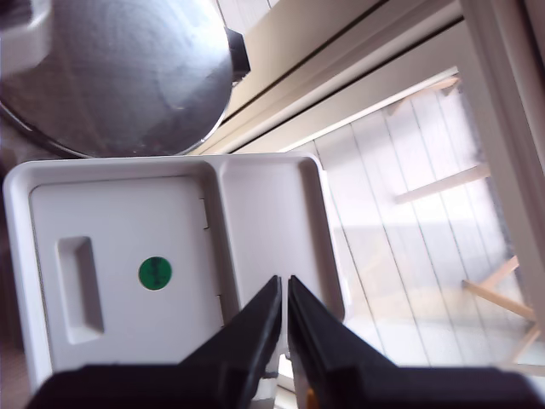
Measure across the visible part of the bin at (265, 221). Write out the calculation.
Physical size ≈ 38.0 cm
Opposite edges: (17, 289), (338, 278)
Size in the image = √((338 − 17)² + (289 − 278)²) = 321 px
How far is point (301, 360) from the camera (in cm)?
9.7
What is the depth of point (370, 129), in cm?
64.4
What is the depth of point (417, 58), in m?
0.502
